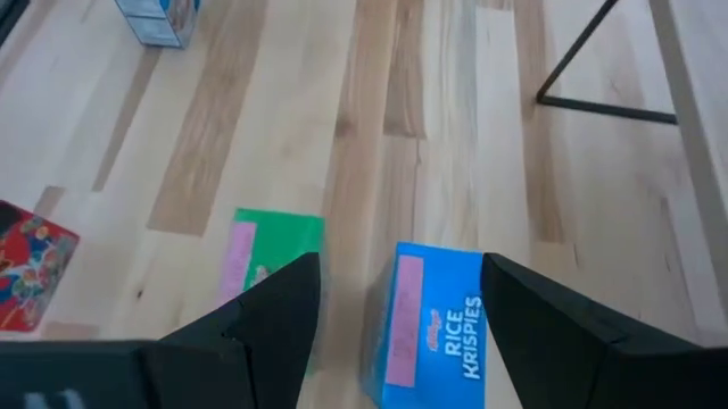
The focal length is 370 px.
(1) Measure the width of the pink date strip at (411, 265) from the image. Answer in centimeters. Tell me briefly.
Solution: Width-wise, the pink date strip at (411, 265) comes in at 1 cm.
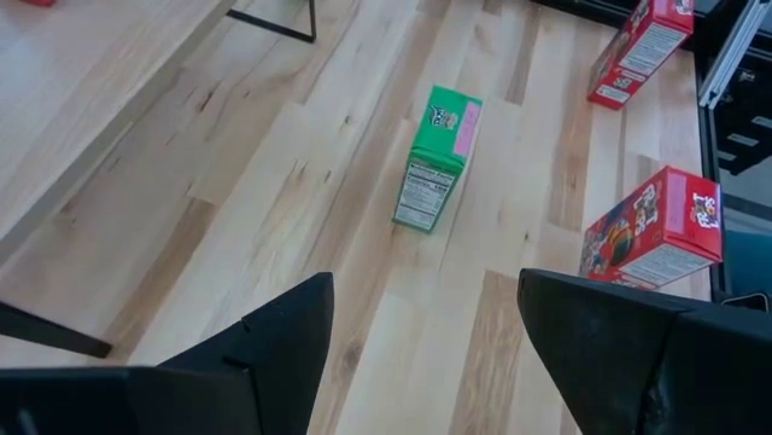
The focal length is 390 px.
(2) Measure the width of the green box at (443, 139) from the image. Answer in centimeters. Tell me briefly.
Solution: Width-wise, the green box at (443, 139) comes in at 4 cm.
